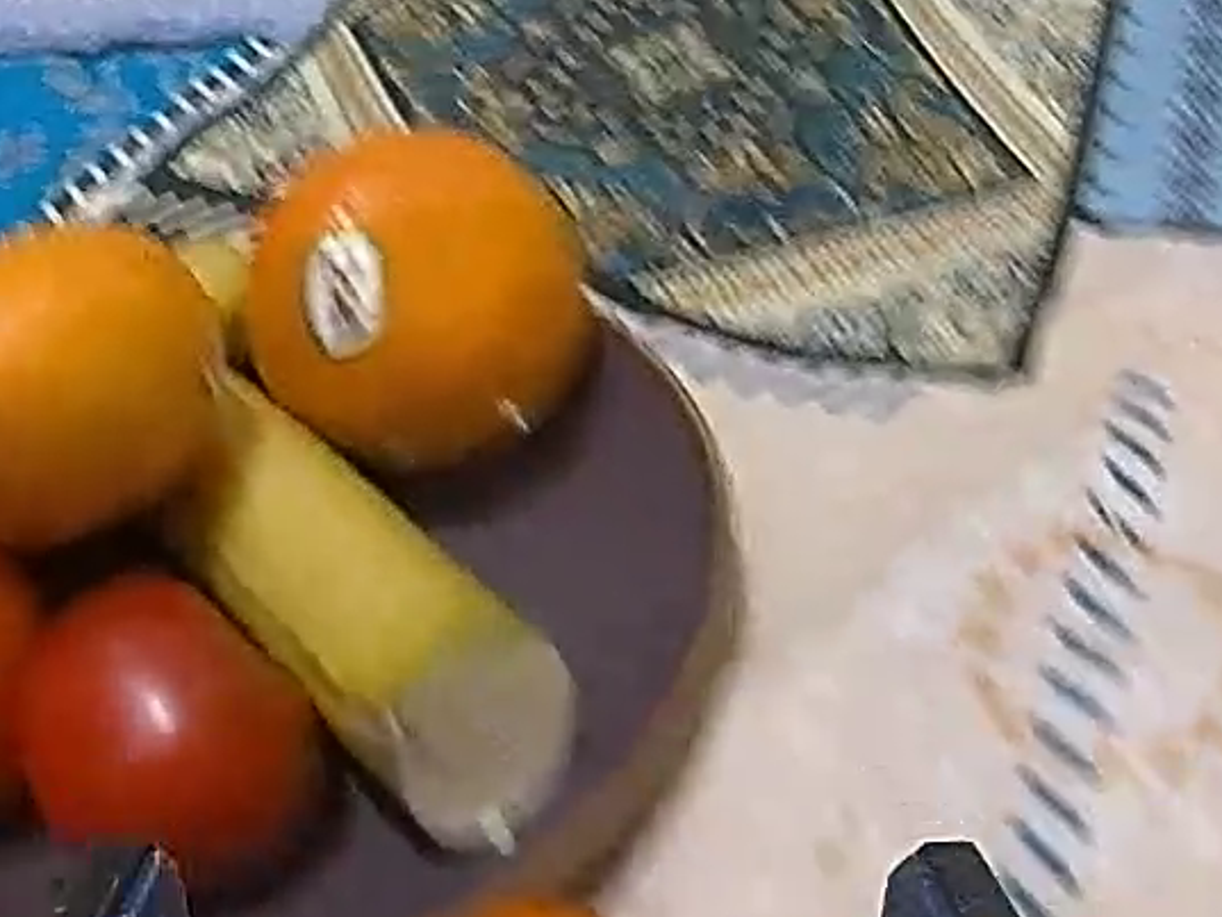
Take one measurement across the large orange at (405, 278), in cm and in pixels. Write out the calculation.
Real span: about 6.4 cm
Edges: (345, 147), (483, 449)
Span in pixels = sqrt((483 - 345)^2 + (449 - 147)^2) = 332 px
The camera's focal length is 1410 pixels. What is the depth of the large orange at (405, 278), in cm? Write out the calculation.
Depth = focal length * real span / span in pixels = 1410 * 6.4 / 332 = 27.2 cm
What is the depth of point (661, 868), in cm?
22.1
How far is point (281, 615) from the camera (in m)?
0.225
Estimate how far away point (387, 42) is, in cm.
40.0
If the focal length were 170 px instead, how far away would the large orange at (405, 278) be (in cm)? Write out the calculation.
Depth = focal length * real span / span in pixels = 170 * 6.4 / 332 = 3.3 cm
